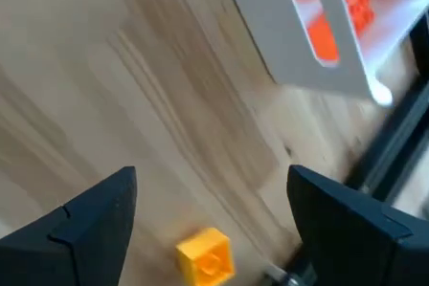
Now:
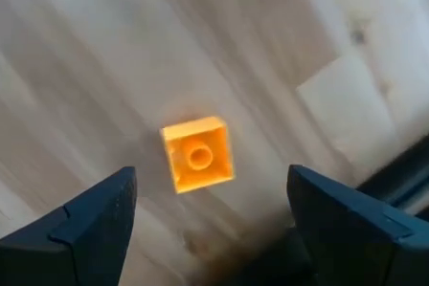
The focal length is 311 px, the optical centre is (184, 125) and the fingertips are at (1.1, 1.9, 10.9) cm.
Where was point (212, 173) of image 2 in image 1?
[220, 274]
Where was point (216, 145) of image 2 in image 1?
[222, 253]
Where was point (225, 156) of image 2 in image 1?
[228, 260]
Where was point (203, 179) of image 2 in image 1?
[215, 279]
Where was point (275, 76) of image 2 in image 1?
[244, 185]
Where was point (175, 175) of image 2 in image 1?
[196, 283]
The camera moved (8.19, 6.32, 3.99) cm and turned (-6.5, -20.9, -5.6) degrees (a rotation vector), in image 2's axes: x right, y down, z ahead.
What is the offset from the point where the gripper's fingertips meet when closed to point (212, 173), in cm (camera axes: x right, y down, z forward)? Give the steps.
Match in image 1: (220, 274)
Lens distortion: small
Corrected for the turn = (220, 274) rotated by (6.5, 20.9, 5.6) degrees = (326, 254)
Disparity in x = 326 - 212 = 114 px
Pixels from centre = 326 - 184 = 142 px
Depth = (focal length * move right - pixels from centre * move ahead) / disparity = (311 * 8.19 - 142 * 3.99) / 114 = (2547.09 - 566.58) / 114 = 1980.51 / 114 = 17.4 cm
Right of the camera = (x - centre x) * depth / focal length = (212 - 184) * 17.4 / 311 = 1.6 cm
Down from the camera = (y - centre y) * depth / focal length = (173 - 125) * 17.4 / 311 = 2.7 cm
Offset = (right, down, depth) - fingertips = (1.6, 2.7, 17.4) - (1.1, 1.9, 10.9) = (0.5, 0.8, 6.5) cm
Is that point where the fingertips would close? no
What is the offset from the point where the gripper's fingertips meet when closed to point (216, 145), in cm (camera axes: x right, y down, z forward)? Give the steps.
Match in image 1: (222, 253)
Lens distortion: small
Corrected for the turn = (222, 253) rotated by (6.5, 20.9, 5.6) degrees = (331, 234)
Disparity in x = 331 - 216 = 115 px
Pixels from centre = 331 - 184 = 147 px
Depth = (focal length * move right - pixels from centre * move ahead) / disparity = (311 * 8.19 - 147 * 3.99) / 115 = (2547.09 - 586.53) / 115 = 1960.56 / 115 = 17.0 cm
Right of the camera = (x - centre x) * depth / focal length = (216 - 184) * 17.0 / 311 = 1.7 cm
Down from the camera = (y - centre y) * depth / focal length = (145 - 125) * 17.0 / 311 = 1.1 cm
Offset = (right, down, depth) - fingertips = (1.7, 1.1, 17.0) - (1.1, 1.9, 10.9) = (0.6, -0.8, 6.1) cm
Is that point where the fingertips would close? no
